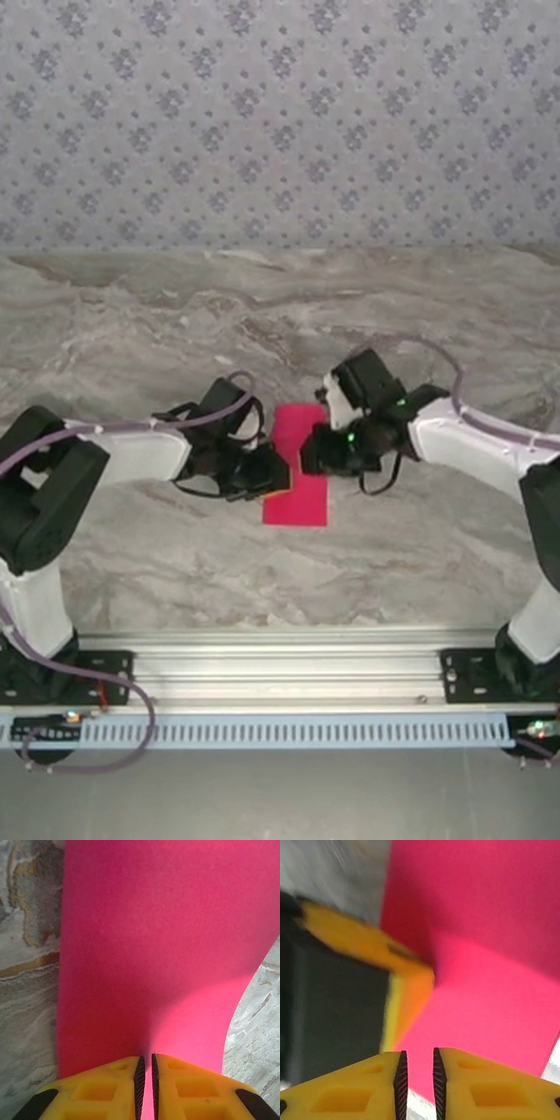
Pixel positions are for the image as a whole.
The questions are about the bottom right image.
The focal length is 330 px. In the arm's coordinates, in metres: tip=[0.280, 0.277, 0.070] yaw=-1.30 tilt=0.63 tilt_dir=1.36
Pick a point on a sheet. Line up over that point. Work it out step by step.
Sheet: pixel (524, 866)
Going straight down, the gripper lands at: (492, 1002)
Offset right in the picture ~ 0.013 m
Offset up in the picture ~ 0.058 m
Picture right, in the arm's axes = (cos(yaw), sin(yaw)) = (cos(-1.30), sin(-1.30)) = (0.267, -0.964)
Picture up, in the arm's axes = (-sin(yaw), cos(yaw)) = (0.964, 0.267)
Move = offset right * picture right + offset up * picture up = 0.013 * (0.267, -0.964) + 0.058 * (0.964, 0.267) = (0.059, 0.003) m
Goal = tip + move = (0.280, 0.277) + (0.059, 0.003) = (0.339, 0.280) m
Length of the move = sqrt(0.059**2 + 0.003**2) = 0.059 m
Already lined up (within 0.02 m)? 0.059 >= 0.02, so no
